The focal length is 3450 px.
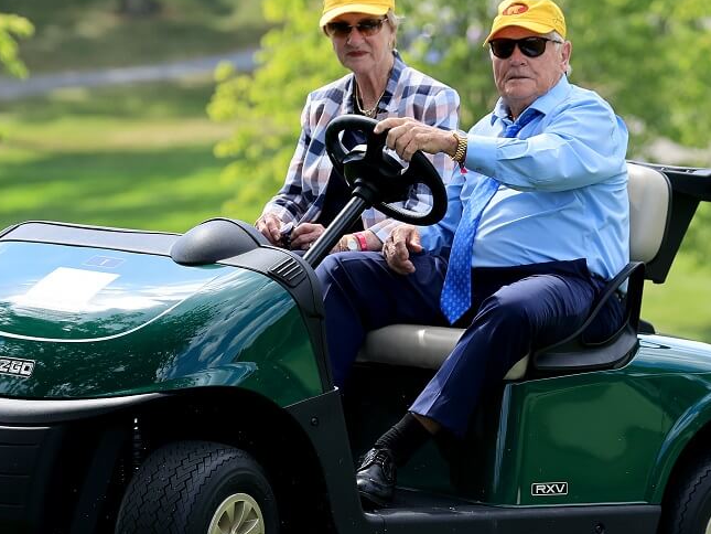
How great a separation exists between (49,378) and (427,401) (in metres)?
1.48

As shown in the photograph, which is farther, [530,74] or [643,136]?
[643,136]

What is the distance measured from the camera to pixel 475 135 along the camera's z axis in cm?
1069

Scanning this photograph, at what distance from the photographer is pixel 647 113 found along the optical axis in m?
36.3

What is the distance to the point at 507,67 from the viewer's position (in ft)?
36.4

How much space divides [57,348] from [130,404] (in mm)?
315

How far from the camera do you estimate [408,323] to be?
1095 cm

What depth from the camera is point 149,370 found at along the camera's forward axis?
9.14 m

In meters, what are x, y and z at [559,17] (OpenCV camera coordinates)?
(0.65, -0.79, 10.98)

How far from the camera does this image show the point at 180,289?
952 centimetres

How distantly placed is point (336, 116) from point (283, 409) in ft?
6.09

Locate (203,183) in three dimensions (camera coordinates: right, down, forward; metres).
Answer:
(-2.67, -1.46, 60.53)

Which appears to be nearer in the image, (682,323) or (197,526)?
(197,526)

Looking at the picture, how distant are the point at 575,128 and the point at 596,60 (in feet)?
82.6

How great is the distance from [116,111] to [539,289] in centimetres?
6405

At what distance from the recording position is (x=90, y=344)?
30.2 ft

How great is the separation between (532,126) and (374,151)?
29.4 inches

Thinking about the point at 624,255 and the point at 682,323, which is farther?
the point at 682,323

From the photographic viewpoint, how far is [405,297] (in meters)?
10.9

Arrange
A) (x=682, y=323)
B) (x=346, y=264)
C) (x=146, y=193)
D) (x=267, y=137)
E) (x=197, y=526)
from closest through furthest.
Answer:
(x=197, y=526) → (x=346, y=264) → (x=267, y=137) → (x=682, y=323) → (x=146, y=193)

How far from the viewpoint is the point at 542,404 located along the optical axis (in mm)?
10629

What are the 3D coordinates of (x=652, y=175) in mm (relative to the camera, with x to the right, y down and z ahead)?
(1002, -307, 11673)

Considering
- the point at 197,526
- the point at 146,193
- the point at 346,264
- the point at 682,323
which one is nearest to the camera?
the point at 197,526
